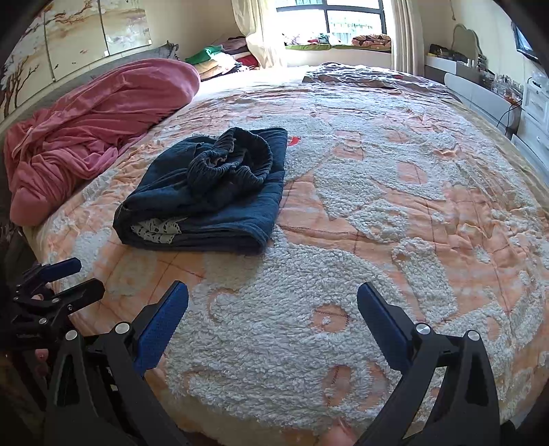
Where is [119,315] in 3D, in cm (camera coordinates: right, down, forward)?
(-15.0, 8.8, 15.1)

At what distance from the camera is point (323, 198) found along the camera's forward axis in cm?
22.0

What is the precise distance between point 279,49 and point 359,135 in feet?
8.30

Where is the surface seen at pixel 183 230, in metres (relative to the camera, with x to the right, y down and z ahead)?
(-0.086, 0.005, 0.189)

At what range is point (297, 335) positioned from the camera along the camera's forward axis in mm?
125

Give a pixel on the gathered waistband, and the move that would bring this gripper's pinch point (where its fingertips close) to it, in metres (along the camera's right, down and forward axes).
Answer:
[233, 161], offset (-0.045, -0.108, 0.093)

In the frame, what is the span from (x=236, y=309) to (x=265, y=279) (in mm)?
33

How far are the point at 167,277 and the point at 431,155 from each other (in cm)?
39.5

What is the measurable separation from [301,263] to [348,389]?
104mm

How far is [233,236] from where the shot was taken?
0.18 meters

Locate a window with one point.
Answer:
(329, 17)

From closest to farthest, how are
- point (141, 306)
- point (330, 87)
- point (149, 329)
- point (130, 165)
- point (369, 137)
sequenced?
point (149, 329) < point (141, 306) < point (369, 137) < point (130, 165) < point (330, 87)

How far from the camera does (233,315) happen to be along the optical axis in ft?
0.47

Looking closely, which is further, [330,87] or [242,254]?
[330,87]

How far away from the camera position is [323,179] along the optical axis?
0.24 m

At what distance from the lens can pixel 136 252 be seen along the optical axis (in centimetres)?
20.3

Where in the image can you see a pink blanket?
(92, 126)

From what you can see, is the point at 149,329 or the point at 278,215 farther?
the point at 278,215

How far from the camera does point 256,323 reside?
5.35 inches

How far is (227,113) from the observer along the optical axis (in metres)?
0.55
